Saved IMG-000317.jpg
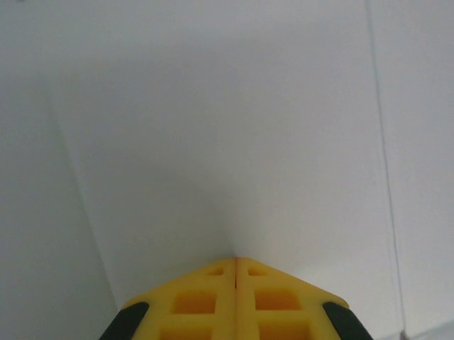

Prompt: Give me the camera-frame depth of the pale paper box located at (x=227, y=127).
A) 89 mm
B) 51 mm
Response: A)

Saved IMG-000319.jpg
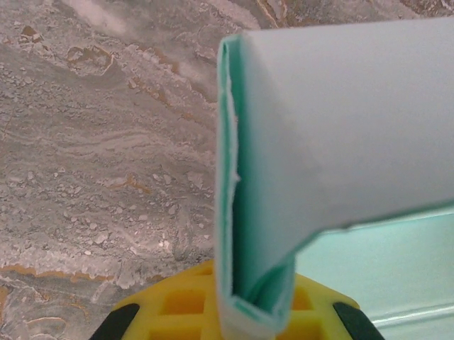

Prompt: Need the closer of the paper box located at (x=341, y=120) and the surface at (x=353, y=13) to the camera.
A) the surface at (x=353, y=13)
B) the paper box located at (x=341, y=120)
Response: B)

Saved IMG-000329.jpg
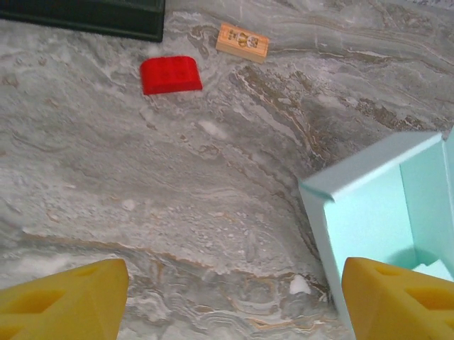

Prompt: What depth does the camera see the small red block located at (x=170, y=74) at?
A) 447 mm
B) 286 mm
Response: B)

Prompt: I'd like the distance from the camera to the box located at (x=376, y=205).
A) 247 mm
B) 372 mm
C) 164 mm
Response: A)

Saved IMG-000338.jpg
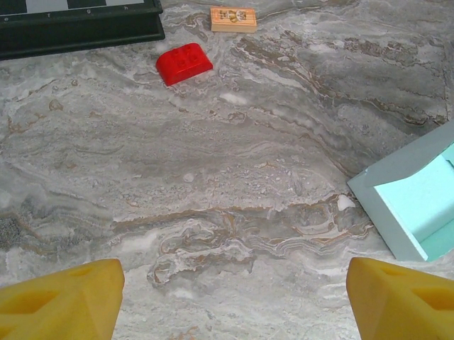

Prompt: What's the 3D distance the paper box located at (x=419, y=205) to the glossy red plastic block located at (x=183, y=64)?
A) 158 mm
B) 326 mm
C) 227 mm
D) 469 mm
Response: B)

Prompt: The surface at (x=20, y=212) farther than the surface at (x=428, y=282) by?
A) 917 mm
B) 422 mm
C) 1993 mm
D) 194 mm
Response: D)

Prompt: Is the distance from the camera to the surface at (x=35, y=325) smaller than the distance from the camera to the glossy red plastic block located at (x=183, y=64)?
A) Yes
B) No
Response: A)

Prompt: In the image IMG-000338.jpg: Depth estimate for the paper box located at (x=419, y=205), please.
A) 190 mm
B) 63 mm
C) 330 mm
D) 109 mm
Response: C)

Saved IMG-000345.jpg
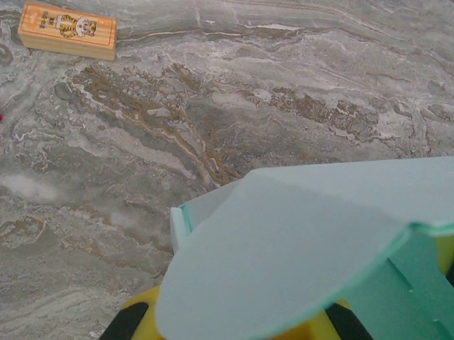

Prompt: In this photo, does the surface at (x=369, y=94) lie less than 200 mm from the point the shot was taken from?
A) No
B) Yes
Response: A)

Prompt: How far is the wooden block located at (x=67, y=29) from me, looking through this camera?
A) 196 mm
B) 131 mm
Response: A)

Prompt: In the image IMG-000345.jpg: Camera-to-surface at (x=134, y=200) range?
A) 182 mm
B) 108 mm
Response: A)

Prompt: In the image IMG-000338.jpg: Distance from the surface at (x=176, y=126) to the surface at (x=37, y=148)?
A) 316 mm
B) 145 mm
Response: B)

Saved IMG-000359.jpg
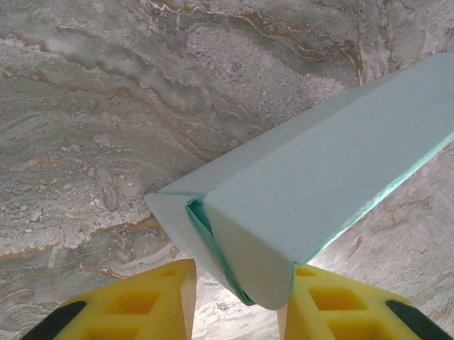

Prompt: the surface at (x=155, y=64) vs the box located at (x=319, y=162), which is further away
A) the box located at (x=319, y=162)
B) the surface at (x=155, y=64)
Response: B)

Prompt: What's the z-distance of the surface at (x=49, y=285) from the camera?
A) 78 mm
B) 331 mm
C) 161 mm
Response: C)

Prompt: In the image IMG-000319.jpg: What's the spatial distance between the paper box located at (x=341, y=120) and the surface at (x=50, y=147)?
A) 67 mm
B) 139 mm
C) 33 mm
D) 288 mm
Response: B)

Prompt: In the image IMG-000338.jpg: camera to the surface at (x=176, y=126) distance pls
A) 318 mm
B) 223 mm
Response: A)

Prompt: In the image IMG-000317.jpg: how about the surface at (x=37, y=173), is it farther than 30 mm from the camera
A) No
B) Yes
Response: B)

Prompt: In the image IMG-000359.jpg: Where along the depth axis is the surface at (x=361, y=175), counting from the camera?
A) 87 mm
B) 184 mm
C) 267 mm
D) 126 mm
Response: A)

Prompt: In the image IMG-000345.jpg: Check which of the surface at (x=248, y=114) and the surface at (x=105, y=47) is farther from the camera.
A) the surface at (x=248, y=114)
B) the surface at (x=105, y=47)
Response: A)

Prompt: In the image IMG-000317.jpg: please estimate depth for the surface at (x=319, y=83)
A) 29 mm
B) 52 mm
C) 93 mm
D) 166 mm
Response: C)

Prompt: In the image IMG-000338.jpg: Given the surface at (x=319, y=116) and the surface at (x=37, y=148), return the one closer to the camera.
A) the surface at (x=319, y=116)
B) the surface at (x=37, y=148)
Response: B)

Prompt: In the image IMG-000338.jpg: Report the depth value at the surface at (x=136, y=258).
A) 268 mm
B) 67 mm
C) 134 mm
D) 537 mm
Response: A)

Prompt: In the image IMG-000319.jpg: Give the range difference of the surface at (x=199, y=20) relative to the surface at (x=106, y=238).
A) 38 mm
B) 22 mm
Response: B)

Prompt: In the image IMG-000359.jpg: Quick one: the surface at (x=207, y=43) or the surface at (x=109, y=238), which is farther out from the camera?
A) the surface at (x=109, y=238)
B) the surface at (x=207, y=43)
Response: B)

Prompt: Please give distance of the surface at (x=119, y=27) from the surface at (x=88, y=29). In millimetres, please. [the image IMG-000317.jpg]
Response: 8 mm.

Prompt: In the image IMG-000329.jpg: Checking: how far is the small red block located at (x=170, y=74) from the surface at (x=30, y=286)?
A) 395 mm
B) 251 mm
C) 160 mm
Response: B)

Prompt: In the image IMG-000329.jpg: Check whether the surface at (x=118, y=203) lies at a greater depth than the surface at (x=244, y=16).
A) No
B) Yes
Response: A)

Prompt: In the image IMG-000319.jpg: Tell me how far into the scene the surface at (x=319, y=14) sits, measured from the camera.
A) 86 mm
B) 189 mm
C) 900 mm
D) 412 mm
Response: B)

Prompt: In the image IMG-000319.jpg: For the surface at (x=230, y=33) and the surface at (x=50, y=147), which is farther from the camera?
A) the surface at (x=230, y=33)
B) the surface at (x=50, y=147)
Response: A)

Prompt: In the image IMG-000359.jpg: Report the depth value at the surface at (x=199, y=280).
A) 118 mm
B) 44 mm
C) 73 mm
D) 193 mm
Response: D)

